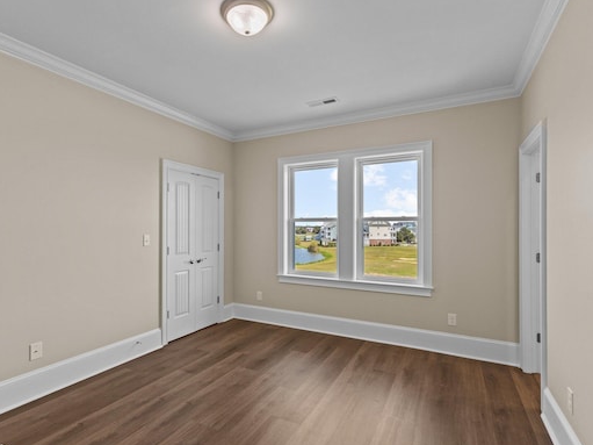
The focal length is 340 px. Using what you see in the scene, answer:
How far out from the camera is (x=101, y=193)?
3.17 metres

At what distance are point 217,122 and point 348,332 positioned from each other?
3309 mm

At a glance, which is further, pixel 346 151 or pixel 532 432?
pixel 346 151

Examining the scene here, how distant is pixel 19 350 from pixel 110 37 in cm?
254

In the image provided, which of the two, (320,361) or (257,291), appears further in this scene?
(257,291)

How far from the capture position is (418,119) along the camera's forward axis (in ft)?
13.3

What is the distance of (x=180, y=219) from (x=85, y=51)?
2.06 m

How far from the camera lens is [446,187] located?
3.92m

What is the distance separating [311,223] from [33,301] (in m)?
3.29

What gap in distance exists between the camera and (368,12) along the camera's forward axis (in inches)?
90.5

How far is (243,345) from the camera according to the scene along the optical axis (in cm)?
392

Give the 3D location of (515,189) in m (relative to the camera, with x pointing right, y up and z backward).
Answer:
(2.22, 0.33, -3.61)

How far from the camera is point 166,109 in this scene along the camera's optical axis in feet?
12.7

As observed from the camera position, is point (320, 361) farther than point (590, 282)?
Yes

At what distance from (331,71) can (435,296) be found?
269 cm

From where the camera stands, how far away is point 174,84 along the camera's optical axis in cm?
331

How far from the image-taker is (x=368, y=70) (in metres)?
3.15

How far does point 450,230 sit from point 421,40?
6.80ft

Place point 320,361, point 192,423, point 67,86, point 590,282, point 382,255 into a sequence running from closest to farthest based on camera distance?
point 590,282 → point 192,423 → point 67,86 → point 320,361 → point 382,255

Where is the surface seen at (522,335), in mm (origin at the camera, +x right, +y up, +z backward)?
(2207, -1108, -3472)

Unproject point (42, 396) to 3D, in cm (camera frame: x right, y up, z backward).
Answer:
(-210, -143, -259)

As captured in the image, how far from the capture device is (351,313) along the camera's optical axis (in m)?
4.36

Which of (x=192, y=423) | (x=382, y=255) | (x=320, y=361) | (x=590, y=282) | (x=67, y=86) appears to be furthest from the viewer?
(x=382, y=255)
